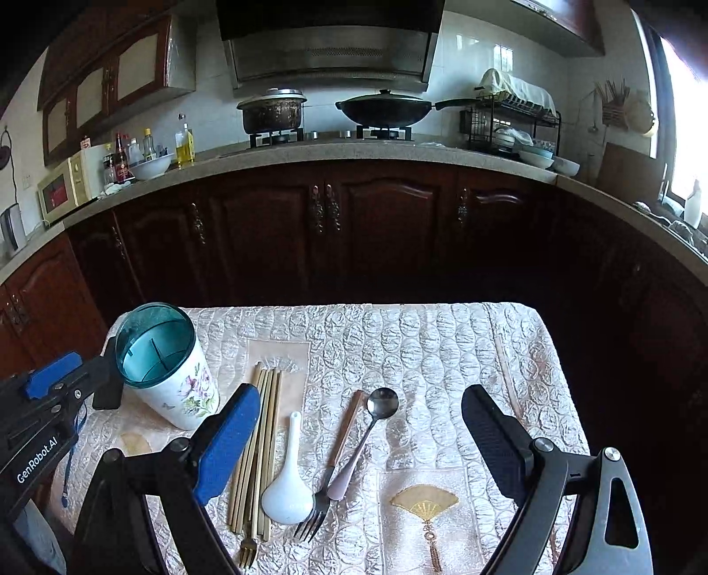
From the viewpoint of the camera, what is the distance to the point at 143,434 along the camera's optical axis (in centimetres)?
27.4

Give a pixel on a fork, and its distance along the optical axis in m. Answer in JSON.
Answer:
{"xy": [328, 478], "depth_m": 0.260}

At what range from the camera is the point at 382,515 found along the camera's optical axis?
0.22 metres

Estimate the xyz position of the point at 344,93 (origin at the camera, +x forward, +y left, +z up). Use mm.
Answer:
(933, 56, 992)

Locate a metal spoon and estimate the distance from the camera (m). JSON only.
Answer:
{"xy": [376, 416], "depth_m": 0.326}

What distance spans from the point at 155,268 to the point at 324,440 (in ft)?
3.08

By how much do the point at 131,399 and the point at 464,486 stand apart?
49.3 cm

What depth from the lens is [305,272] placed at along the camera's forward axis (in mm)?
881

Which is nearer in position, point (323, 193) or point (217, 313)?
point (217, 313)

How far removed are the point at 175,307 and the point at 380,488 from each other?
32.7 centimetres

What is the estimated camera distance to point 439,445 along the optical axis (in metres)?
0.29

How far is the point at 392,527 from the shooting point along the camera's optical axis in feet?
0.69

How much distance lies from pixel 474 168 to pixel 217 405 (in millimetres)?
862

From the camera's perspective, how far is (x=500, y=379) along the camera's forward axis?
1.131 ft

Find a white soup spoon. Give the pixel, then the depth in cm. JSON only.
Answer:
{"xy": [286, 487], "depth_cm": 24.1}

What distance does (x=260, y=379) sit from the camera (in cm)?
36.3

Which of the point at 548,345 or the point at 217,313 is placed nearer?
the point at 548,345

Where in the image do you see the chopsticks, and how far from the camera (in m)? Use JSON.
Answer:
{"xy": [261, 442], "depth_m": 0.291}

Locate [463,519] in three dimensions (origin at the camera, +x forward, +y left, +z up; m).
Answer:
(0.209, -0.112, -0.215)

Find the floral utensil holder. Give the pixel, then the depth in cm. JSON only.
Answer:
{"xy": [173, 376], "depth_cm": 23.7}

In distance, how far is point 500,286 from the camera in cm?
94.7

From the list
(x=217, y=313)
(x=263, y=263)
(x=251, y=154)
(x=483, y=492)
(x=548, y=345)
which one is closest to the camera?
(x=483, y=492)
